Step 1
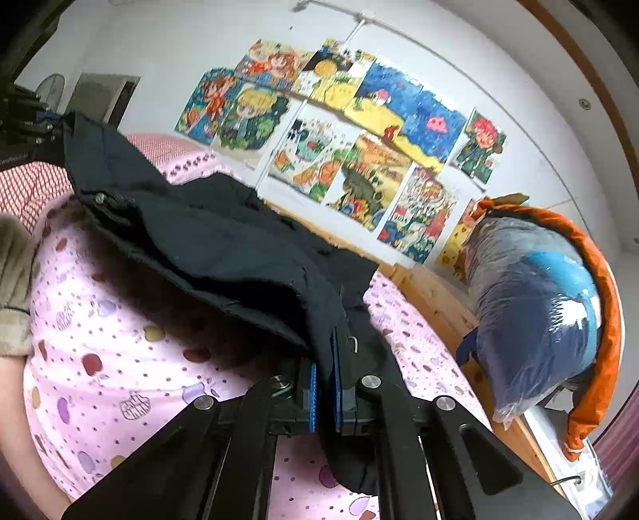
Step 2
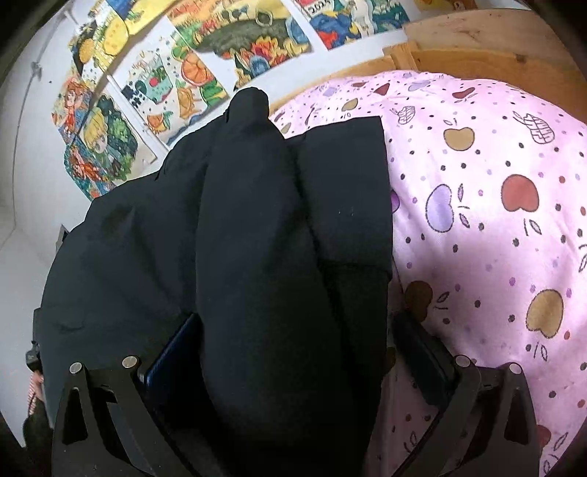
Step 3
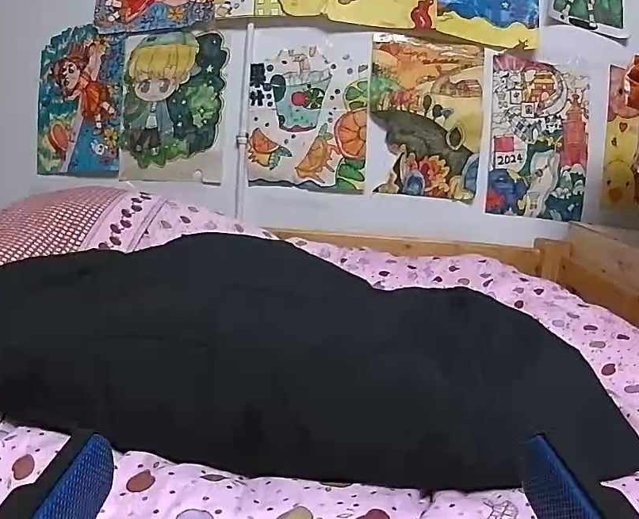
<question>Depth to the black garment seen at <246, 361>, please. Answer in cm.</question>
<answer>About 27.1 centimeters</answer>
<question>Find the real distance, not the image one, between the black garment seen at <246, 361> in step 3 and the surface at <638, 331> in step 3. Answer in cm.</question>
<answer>About 52.1 centimeters</answer>
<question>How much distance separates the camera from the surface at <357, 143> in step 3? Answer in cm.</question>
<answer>About 107.1 centimeters</answer>
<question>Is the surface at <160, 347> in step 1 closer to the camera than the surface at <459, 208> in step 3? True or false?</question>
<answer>True</answer>
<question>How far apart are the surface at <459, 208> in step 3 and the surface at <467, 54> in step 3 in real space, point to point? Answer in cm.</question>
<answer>About 35.9 centimeters</answer>
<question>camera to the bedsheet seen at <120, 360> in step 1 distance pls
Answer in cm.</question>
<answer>About 13.5 centimeters</answer>
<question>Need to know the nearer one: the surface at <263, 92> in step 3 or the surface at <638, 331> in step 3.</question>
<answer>The surface at <638, 331> in step 3</answer>
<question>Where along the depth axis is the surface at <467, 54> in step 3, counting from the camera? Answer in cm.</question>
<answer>About 101.5 centimeters</answer>
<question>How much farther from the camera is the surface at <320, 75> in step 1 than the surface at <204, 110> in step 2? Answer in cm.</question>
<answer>31.4 centimeters</answer>
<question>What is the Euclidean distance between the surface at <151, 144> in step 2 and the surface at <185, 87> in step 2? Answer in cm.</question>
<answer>About 22.4 centimeters</answer>
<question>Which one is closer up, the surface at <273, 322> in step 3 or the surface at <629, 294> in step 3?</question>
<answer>The surface at <273, 322> in step 3</answer>
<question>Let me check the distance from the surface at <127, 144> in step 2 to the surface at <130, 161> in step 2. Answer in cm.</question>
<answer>About 6.6 centimeters</answer>
